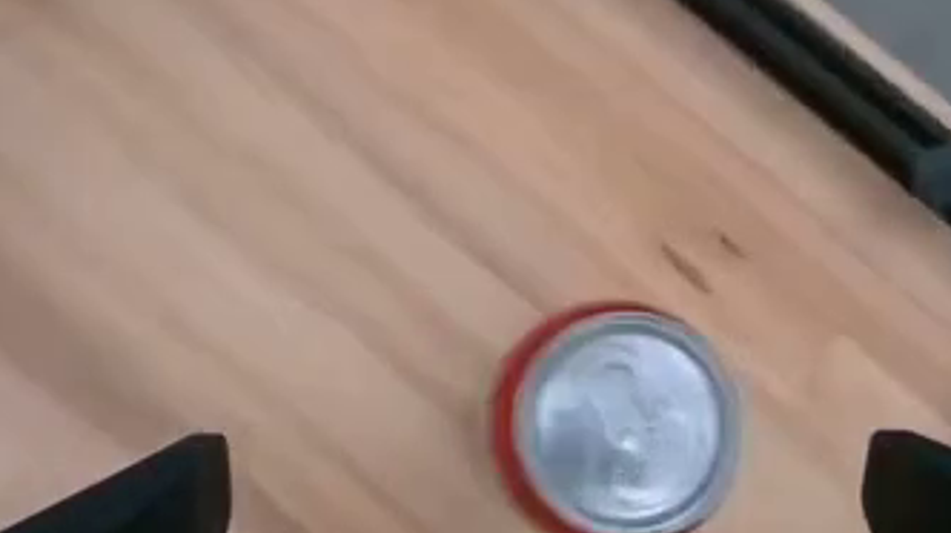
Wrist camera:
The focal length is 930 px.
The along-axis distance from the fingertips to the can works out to 10.8 cm.
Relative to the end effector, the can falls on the right.
